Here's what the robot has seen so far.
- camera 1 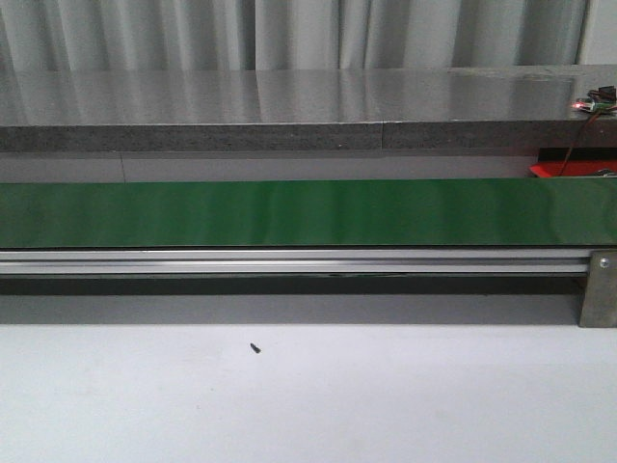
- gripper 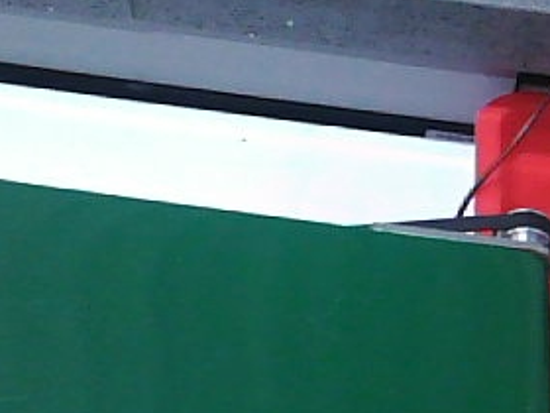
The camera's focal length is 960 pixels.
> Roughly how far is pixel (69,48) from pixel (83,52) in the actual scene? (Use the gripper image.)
Somewhere around 0.008 m.
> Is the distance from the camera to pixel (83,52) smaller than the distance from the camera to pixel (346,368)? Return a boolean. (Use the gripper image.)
false
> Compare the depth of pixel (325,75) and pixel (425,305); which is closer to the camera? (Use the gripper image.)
Pixel (425,305) is the nearer one.
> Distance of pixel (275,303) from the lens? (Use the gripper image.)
About 0.375 m.
